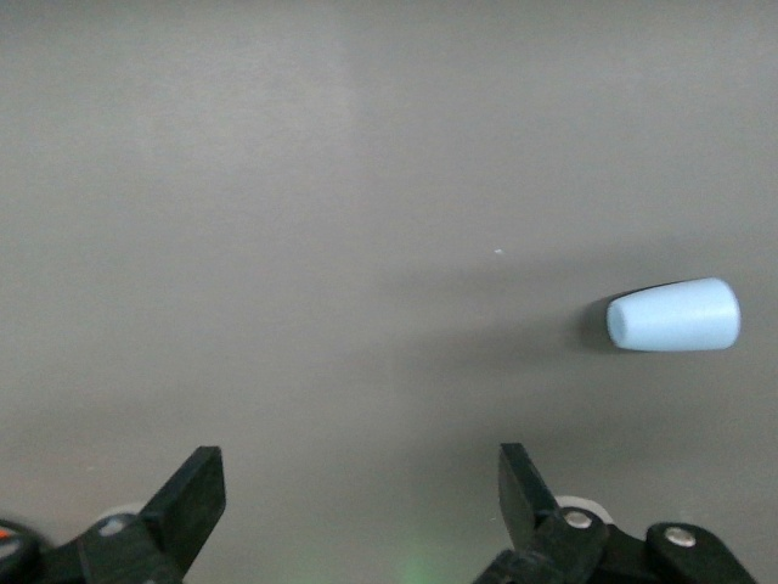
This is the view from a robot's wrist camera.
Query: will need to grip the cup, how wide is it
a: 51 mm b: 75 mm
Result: b: 75 mm
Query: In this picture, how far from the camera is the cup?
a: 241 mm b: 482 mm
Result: b: 482 mm
